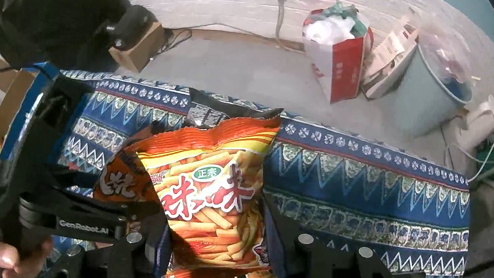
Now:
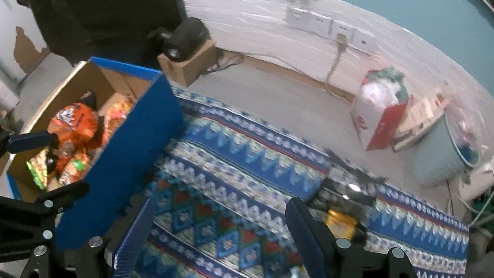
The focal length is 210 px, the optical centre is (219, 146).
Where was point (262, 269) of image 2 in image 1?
hidden
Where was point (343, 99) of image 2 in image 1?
[300, 52]
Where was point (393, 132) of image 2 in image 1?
[359, 75]
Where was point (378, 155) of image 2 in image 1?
[347, 107]
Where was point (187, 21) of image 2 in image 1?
[131, 10]
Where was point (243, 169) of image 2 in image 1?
[119, 132]
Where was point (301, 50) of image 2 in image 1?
[242, 10]
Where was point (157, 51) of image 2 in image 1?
[108, 44]
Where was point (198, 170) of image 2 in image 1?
[83, 140]
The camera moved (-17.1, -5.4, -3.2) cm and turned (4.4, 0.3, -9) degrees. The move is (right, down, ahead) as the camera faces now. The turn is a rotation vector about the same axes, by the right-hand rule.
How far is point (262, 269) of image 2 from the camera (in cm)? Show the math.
In image 1: hidden, so can't triangulate
Estimated depth ≈ 24.1 cm
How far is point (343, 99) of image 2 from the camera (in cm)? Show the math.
In image 1: (300, 52)
Lens distortion: too large to triangulate
Estimated depth ≈ 76.9 cm
